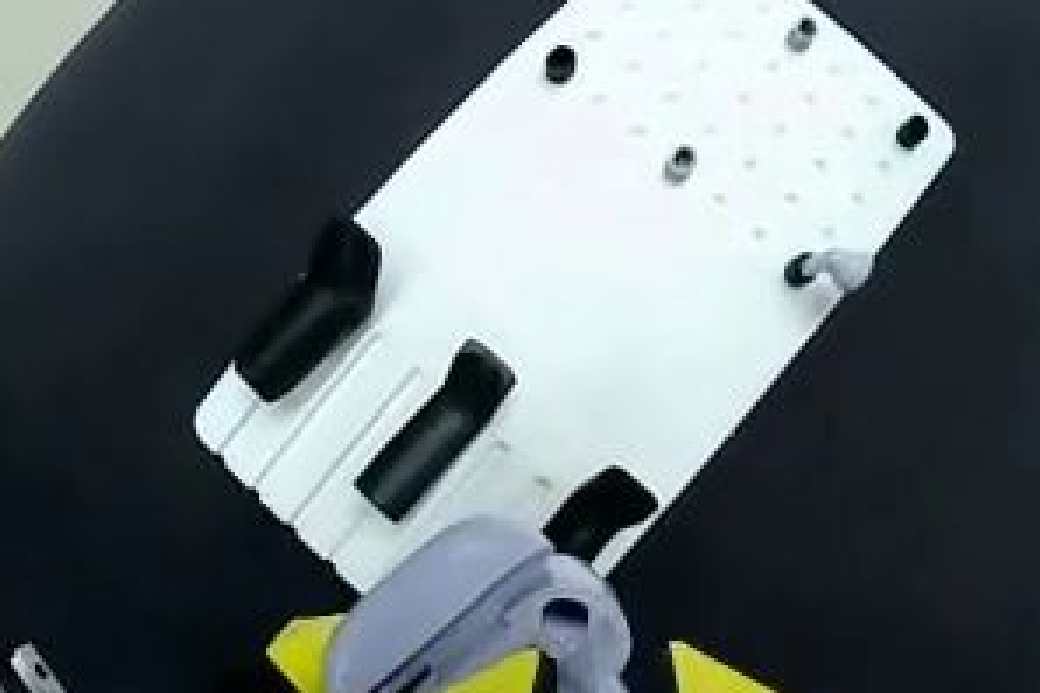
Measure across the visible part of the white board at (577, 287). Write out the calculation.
Physical span: about 15.9 cm
Edges: (424, 142), (729, 431)
Span in the image = sqrt((729 - 424)^2 + (431 - 142)^2) = 420 px
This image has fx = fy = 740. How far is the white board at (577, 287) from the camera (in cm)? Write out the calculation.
Depth = focal length * physical span / span in the image = 740 * 15.9 / 420 = 28.0 cm
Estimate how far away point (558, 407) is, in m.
0.263
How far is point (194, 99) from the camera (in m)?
0.259
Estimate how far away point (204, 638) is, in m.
0.249
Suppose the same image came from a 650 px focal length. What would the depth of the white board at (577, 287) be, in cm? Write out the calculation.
Depth = focal length * physical span / span in the image = 650 * 15.9 / 420 = 24.6 cm
